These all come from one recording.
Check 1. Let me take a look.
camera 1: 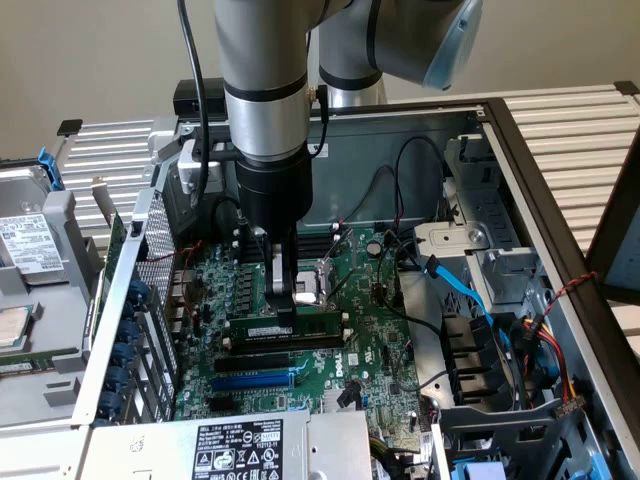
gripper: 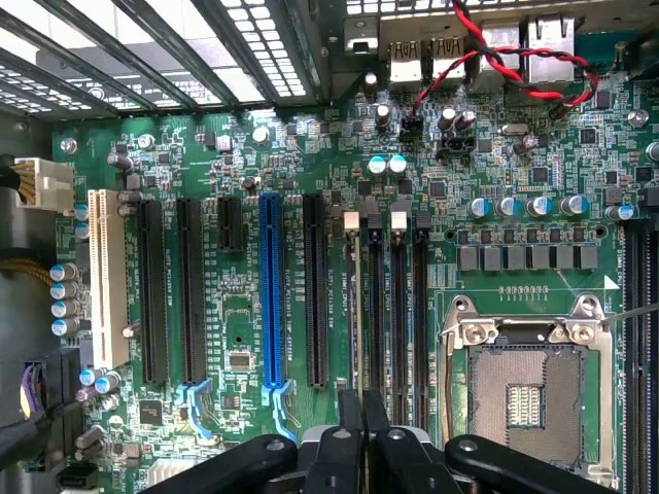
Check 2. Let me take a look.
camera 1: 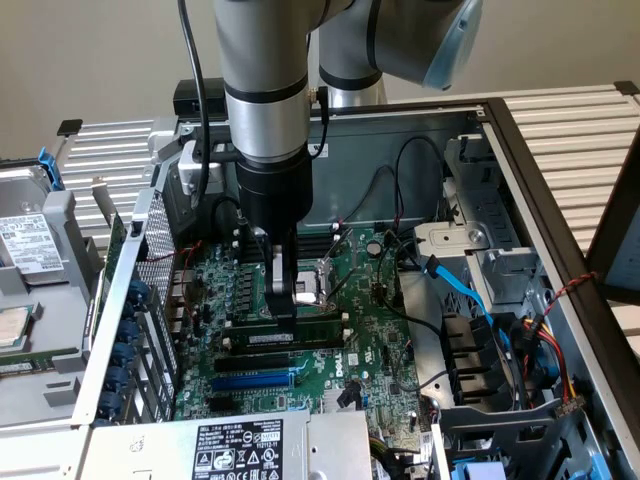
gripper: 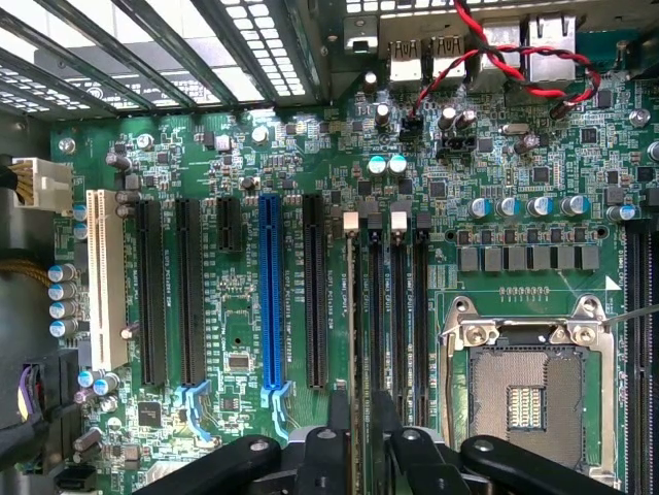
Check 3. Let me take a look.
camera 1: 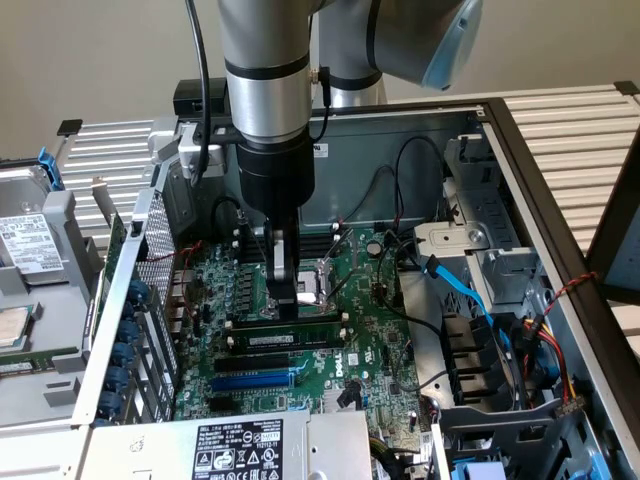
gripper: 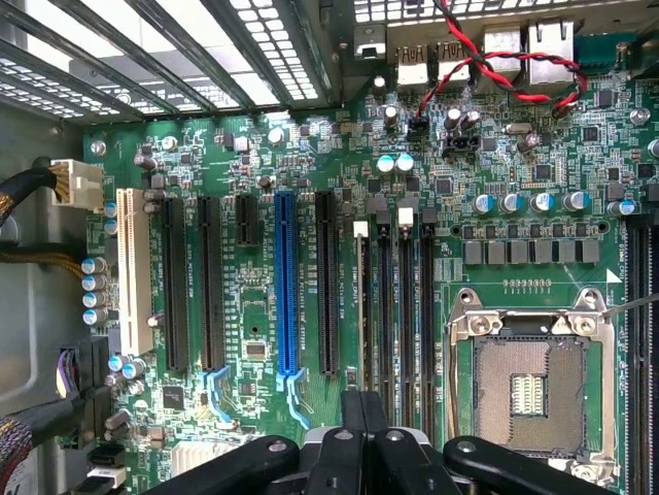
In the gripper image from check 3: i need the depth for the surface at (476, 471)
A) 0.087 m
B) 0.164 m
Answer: A) 0.087 m
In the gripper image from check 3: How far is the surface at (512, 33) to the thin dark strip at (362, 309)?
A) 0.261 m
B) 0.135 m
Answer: B) 0.135 m
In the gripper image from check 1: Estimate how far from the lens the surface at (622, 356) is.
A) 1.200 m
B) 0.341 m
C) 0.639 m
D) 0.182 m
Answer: D) 0.182 m
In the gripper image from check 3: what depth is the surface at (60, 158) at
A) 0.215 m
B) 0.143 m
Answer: A) 0.215 m
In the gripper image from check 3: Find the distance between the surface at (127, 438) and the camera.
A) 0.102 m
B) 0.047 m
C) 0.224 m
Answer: C) 0.224 m
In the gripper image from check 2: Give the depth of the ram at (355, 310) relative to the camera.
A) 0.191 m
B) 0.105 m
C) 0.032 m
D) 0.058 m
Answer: A) 0.191 m
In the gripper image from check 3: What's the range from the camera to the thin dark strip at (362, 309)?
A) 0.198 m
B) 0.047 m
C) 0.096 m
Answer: A) 0.198 m
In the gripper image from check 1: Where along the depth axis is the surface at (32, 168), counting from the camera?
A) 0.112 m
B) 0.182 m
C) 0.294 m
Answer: B) 0.182 m
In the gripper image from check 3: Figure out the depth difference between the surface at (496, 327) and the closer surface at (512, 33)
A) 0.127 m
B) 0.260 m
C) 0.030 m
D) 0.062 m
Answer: C) 0.030 m
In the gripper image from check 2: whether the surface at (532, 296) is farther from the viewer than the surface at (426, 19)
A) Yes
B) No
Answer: A) Yes
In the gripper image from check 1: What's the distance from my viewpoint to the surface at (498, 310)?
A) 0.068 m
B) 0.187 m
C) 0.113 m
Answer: B) 0.187 m
